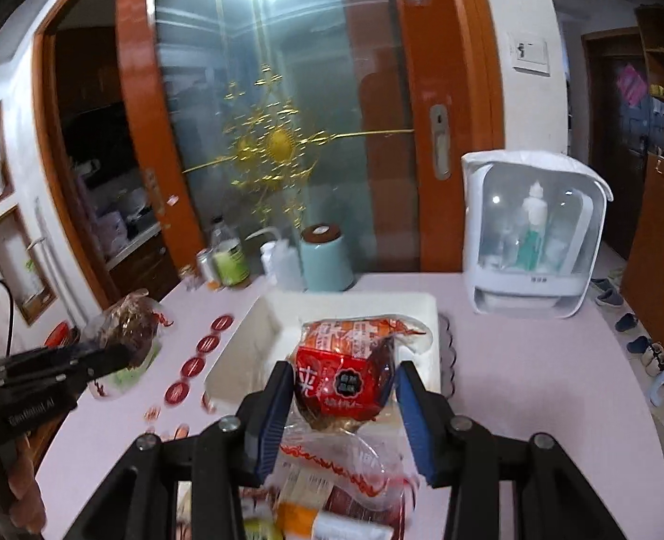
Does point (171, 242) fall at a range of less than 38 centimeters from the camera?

no

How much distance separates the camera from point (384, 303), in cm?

~47.5 centimeters

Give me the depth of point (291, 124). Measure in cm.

~58.7 centimeters

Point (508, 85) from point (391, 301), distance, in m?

~0.491 meters

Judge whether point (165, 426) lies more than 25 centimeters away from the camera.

yes

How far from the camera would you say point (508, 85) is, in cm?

~40.5 centimeters

